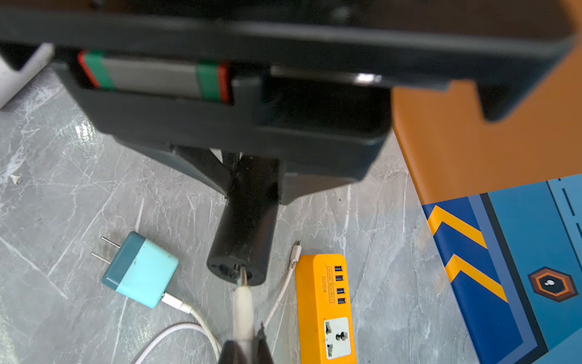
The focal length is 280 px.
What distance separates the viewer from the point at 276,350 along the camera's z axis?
10.87 inches

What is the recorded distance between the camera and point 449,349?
45.8 cm

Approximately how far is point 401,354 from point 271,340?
0.212 metres

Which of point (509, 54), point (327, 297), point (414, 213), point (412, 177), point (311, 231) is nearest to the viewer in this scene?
point (509, 54)

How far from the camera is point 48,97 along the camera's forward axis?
0.203 meters

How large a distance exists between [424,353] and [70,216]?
470mm

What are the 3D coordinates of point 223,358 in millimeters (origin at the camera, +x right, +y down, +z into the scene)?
(-21, 49, 79)

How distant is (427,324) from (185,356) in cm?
36.5

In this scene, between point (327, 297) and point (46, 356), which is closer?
point (46, 356)

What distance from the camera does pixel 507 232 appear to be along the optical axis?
470 millimetres

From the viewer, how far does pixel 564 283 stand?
1.450ft

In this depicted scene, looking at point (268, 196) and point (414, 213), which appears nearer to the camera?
point (268, 196)

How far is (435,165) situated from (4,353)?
22.73 inches

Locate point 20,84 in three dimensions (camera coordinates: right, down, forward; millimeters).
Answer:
(-206, -70, 183)

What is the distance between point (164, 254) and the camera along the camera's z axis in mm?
206

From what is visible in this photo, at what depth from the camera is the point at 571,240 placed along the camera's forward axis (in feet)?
1.398

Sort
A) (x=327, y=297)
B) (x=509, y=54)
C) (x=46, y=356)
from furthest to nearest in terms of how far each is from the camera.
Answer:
1. (x=327, y=297)
2. (x=46, y=356)
3. (x=509, y=54)

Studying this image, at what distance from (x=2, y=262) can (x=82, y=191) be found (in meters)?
0.068

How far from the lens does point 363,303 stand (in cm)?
36.9

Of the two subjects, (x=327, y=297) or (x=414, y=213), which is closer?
(x=327, y=297)

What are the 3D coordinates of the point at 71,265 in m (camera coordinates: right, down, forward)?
(-0.169, 0.060, 0.185)

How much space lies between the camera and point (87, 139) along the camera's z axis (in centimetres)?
21.3

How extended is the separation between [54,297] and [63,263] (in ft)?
0.076
